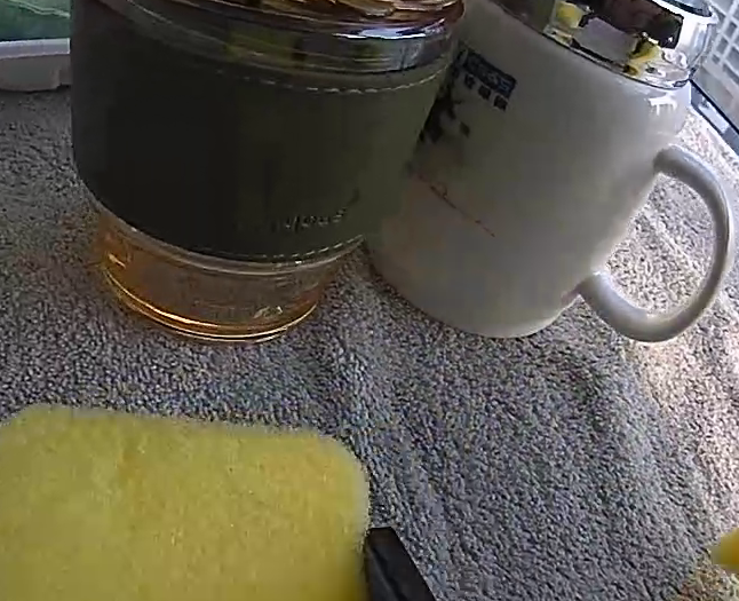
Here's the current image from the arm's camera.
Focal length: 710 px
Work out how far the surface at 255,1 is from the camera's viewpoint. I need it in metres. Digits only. 0.112
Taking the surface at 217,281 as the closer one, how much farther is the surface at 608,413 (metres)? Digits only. 0.053
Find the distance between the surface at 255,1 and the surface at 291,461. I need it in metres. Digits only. 0.077
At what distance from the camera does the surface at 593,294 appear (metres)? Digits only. 0.213
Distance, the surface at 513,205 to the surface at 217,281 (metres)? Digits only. 0.082
